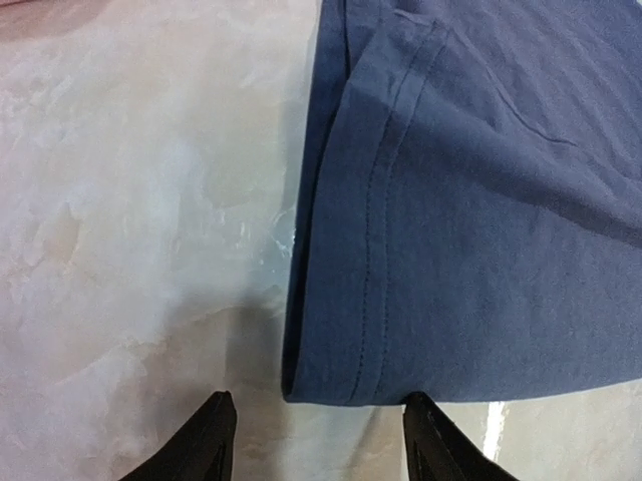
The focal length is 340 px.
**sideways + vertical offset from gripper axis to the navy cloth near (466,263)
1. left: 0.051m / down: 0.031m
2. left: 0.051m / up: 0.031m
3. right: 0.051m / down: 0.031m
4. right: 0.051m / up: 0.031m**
4

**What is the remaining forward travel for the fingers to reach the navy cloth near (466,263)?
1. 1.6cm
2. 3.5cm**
2

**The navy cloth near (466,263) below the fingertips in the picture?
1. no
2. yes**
1

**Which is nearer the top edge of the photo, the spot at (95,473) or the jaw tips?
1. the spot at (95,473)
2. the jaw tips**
2

